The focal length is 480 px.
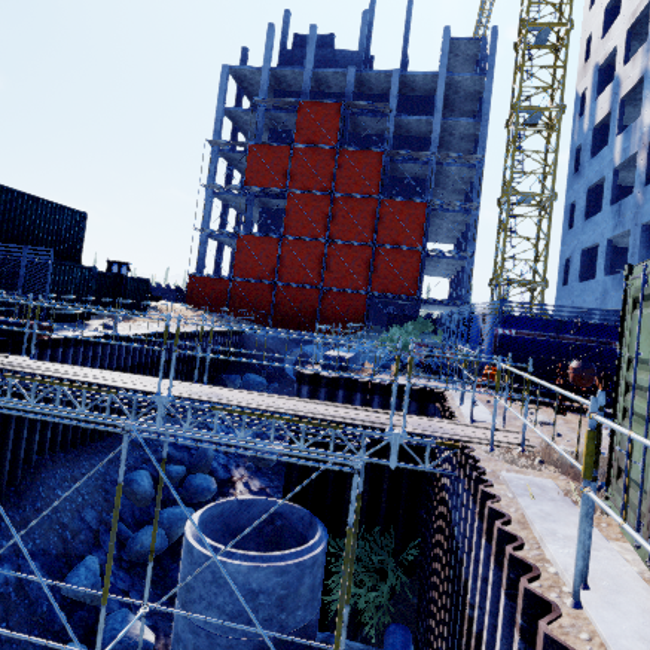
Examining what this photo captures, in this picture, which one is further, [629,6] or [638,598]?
[629,6]

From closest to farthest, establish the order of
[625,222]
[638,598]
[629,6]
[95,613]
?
[638,598]
[95,613]
[625,222]
[629,6]

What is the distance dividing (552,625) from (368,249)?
36978 millimetres

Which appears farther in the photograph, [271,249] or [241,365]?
[271,249]

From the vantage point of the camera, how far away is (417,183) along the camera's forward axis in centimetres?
4429

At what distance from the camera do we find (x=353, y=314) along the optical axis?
129ft

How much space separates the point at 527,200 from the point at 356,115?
58.4 ft

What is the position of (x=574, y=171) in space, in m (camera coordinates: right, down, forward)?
(17.90, -11.09, 33.18)

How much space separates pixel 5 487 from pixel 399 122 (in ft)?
129

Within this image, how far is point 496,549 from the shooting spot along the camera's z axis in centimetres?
443

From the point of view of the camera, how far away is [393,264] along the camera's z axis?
38.7m

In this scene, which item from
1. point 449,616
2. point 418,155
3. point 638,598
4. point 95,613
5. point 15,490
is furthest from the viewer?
point 418,155

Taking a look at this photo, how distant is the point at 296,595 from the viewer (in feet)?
35.2

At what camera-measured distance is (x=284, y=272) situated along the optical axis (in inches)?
1586

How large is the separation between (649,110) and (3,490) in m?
30.5

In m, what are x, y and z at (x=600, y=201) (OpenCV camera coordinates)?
(18.00, -8.18, 30.41)

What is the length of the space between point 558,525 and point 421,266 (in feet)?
114

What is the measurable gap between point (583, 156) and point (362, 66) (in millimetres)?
24053

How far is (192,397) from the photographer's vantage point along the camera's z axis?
27.3 feet

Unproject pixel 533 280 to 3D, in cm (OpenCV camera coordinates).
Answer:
(1176, -263, 2658)

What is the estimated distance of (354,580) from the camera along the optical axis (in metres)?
13.4

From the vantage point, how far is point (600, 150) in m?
30.4

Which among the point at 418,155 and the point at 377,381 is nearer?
the point at 377,381
